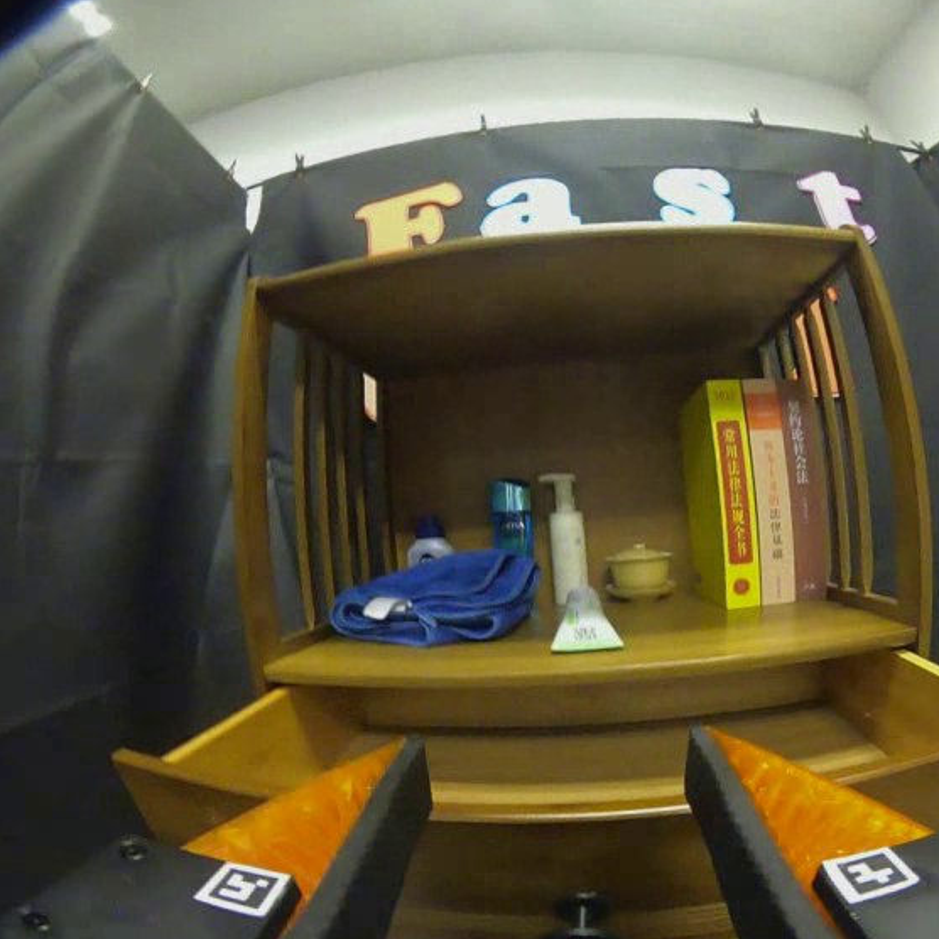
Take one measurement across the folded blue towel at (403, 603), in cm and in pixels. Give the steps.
Actual size: about 20.6 cm
Edge pixels: (332, 611), (535, 590)
Size in pixels = sqrt((535 - 332)^2 + (611 - 590)^2) = 204 px
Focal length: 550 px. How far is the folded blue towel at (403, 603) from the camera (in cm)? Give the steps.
Depth = focal length * actual size / size in pixels = 550 * 20.6 / 204 = 55.5 cm
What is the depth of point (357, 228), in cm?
114.5
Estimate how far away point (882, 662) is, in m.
0.40
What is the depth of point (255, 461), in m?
0.42
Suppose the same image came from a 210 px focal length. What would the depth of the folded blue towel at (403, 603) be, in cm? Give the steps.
Depth = focal length * actual size / size in pixels = 210 * 20.6 / 204 = 21.2 cm
